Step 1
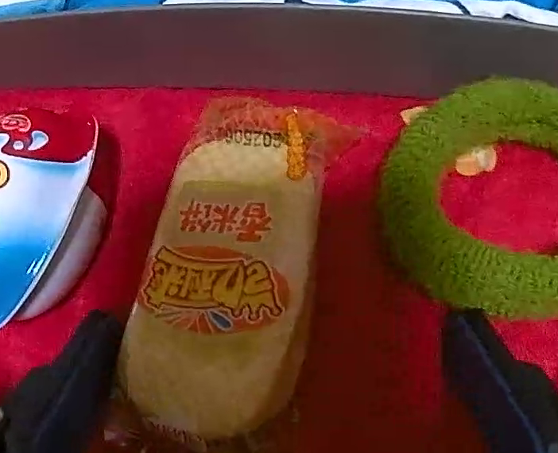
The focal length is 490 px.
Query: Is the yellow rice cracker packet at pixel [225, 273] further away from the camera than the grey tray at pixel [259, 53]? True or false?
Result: False
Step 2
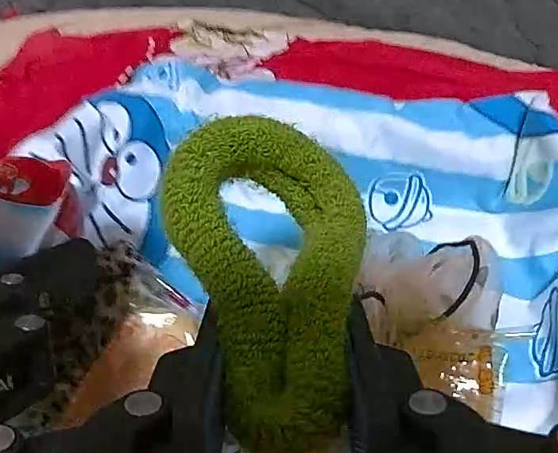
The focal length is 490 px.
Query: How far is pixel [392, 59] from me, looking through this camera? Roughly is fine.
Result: Estimated at 37cm.
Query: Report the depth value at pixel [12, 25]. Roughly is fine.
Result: About 53cm.
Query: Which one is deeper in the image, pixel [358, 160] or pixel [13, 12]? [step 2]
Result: Pixel [13, 12], I'd say.
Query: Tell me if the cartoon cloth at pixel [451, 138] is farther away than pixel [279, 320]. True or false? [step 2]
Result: True
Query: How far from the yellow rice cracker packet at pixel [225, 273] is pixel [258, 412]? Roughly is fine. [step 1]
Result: Somewhere around 3cm.
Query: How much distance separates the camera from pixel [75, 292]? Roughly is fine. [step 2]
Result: The camera is 15cm from pixel [75, 292].
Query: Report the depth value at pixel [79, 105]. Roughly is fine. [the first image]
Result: 16cm from the camera.
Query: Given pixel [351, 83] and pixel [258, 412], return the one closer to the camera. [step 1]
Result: Should be pixel [258, 412].
